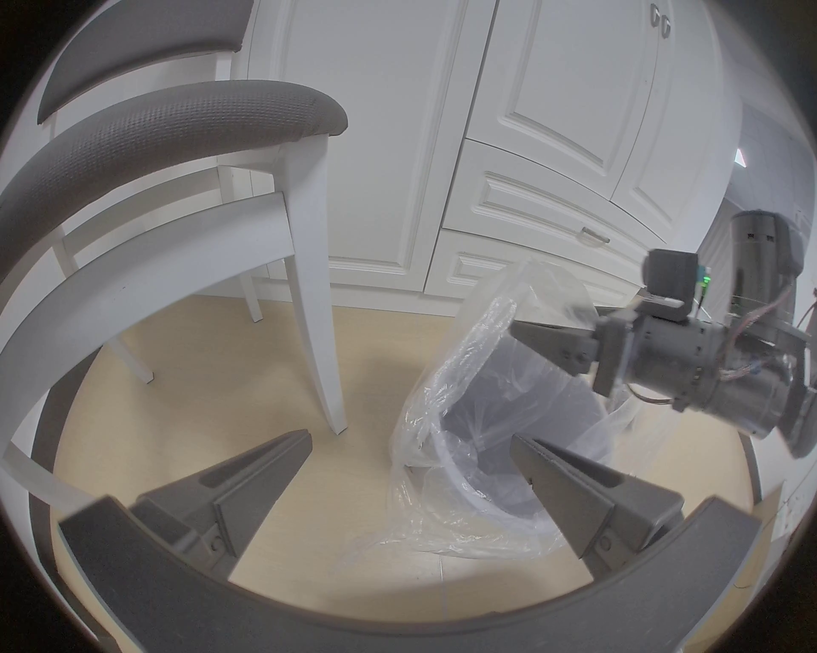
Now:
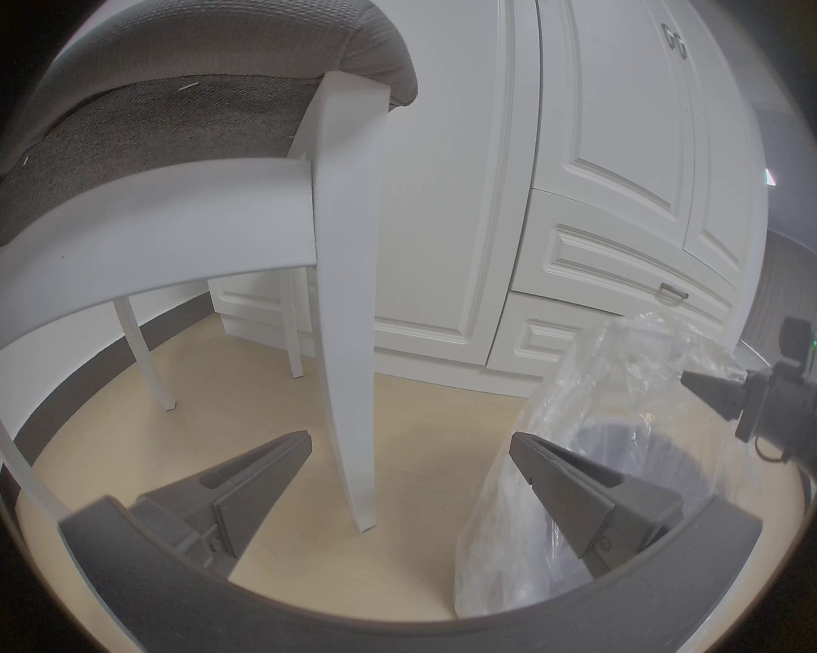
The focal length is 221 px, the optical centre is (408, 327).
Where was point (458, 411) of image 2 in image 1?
[403, 331]
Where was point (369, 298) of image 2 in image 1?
[325, 263]
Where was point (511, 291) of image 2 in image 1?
[442, 228]
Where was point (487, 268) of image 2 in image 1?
[421, 208]
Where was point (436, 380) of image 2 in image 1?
[382, 306]
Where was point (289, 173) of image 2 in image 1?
[273, 204]
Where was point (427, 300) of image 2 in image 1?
[369, 238]
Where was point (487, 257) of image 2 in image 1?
[421, 199]
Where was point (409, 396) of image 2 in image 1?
[360, 322]
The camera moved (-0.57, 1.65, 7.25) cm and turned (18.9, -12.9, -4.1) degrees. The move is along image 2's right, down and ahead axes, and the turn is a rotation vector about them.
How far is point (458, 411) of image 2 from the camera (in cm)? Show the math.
In image 1: (403, 331)
Lens distortion: small
With the camera's turn undone = (403, 331) rotated by (-18.9, 12.9, 4.1) degrees = (452, 410)
Shift in x = 452 − 458 = -6 px, too small to triangulate
Depth by eye ≈ 45.7 cm
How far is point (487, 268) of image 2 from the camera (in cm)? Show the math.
In image 1: (421, 208)
Lens distortion: too large to triangulate
Depth by eye ≈ 37.5 cm
